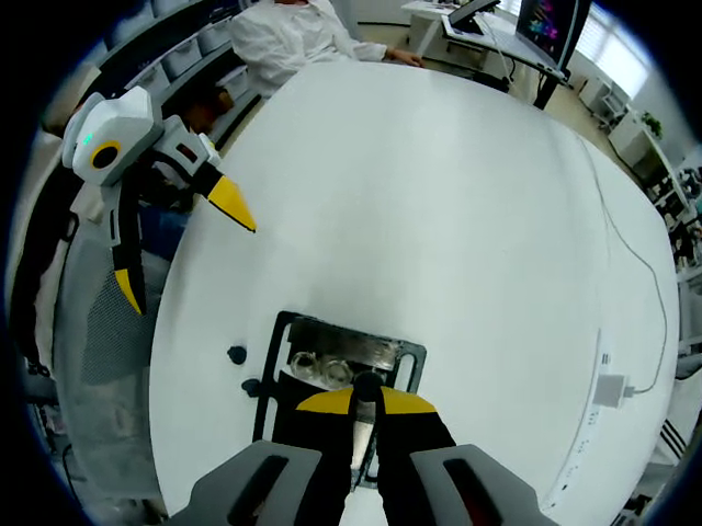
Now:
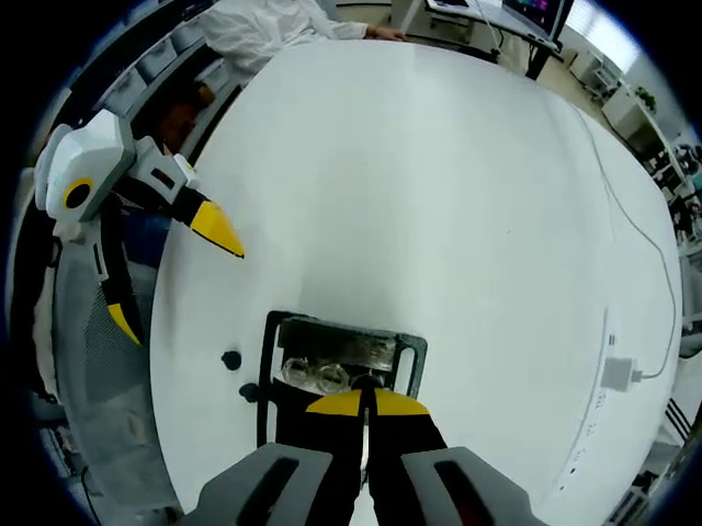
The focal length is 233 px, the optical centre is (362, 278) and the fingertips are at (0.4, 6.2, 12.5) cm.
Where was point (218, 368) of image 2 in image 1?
[222, 361]
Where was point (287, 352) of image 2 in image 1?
[295, 347]
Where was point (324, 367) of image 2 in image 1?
[330, 362]
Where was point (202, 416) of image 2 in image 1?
[199, 409]
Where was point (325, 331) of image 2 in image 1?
[332, 330]
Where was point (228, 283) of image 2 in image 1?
[240, 278]
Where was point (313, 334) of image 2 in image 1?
[321, 331]
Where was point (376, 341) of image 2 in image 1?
[380, 342]
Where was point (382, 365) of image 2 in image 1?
[384, 364]
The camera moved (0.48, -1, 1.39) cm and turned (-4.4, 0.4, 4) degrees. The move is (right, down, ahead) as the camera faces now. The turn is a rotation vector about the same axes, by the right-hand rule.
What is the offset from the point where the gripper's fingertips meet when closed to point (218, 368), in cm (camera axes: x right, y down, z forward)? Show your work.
In image 1: (222, 361)
Lens distortion: large, but it has little effect on this depth
Without the rotation = (222, 361) rotated by (4.4, -0.4, -4) degrees = (229, 351)
Disparity in y = 351 - 368 = -17 px
Pixels from centre = 351 - 278 = 73 px
Depth = (focal length * move down - pixels from centre * move ahead) / disparity = (233 * (-1) - 73 * 1.39) / (-17) = (-233 - 101.47) / (-17) = -334.47 / (-17) = 19.7 cm
Right of the camera: about -15.1 cm
Down from the camera: about 9.4 cm
Offset = (right, down, depth) - fingertips = (-15.1, 9.4, 19.7) - (0.4, 6.2, 12.5) = (-15.5, 3.2, 7.2) cm
Between the fingers? no
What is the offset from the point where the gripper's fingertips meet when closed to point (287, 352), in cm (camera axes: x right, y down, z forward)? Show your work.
In image 1: (295, 347)
Lens distortion: small
Without the rotation = (295, 347) rotated by (4.4, -0.4, -4) degrees = (299, 332)
Disparity in y = 332 - 352 = -20 px
Pixels from centre = 332 - 278 = 54 px
Depth = (focal length * move down - pixels from centre * move ahead) / disparity = (233 * (-1) - 54 * 1.39) / (-20) = (-233 - 75.06) / (-20) = -308.06 / (-20) = 15.4 cm
Right of the camera: about -5.3 cm
Down from the camera: about 5.3 cm
Offset = (right, down, depth) - fingertips = (-5.3, 5.3, 15.4) - (0.4, 6.2, 12.5) = (-5.7, -0.9, 2.9) cm
Between the fingers? no
